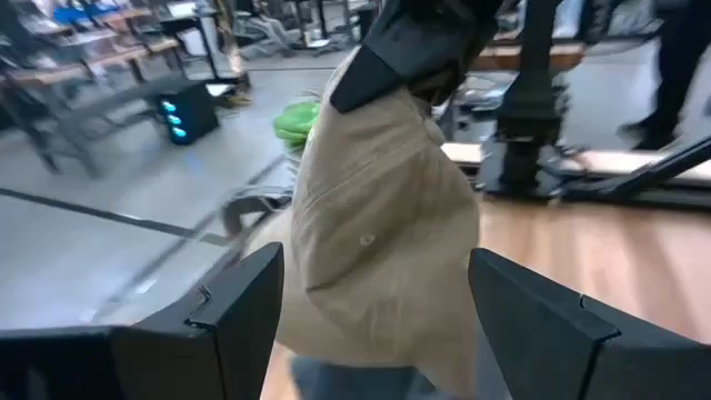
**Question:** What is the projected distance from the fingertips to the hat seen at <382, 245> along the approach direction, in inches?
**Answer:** 4 in

